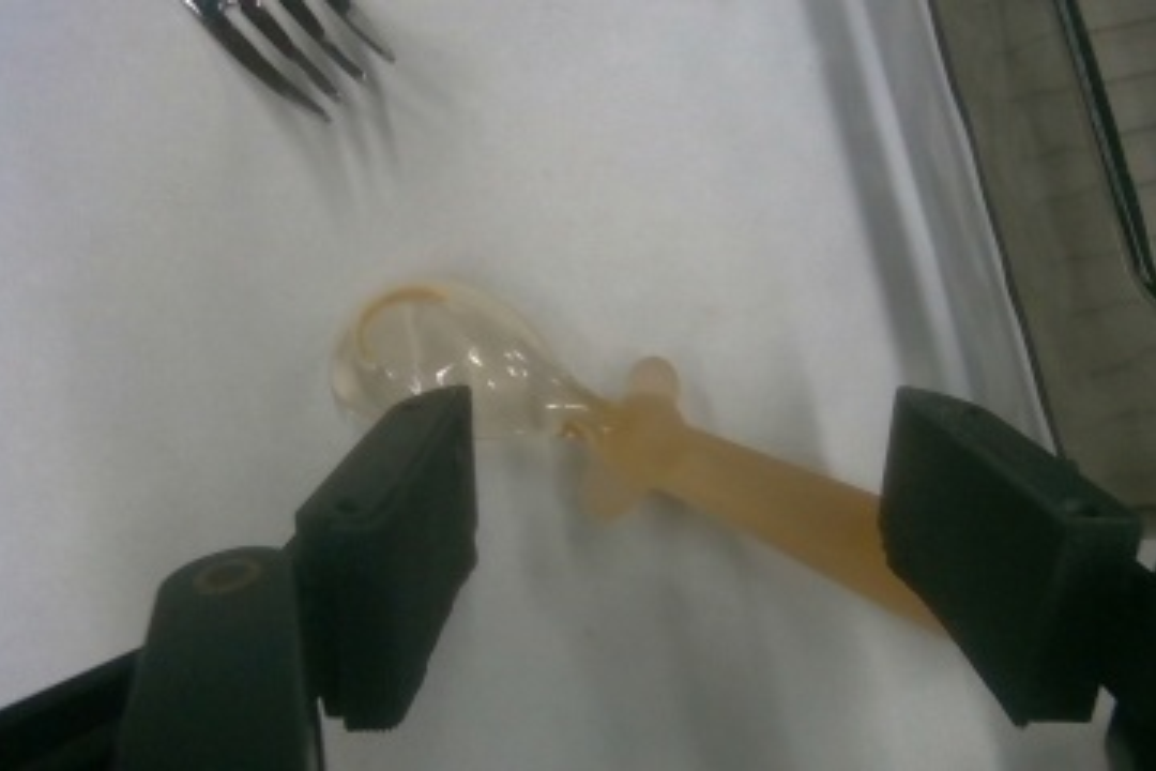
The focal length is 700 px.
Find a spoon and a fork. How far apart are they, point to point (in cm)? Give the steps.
Spoon: pixel (435, 335), depth ≈ 12.1 cm
Fork: pixel (297, 94), depth ≈ 12.5 cm
Gap in the image plane ≈ 5.1 cm
Depth gap = 12.5 - 12.1 = 0.4 cm
Distance = √(gap in the image plane² + depth gap²) = √(5.1² + 0.4²) = 5.1 cm
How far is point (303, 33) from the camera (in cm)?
12.6
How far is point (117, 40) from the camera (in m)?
0.124
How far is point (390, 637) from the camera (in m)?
0.067
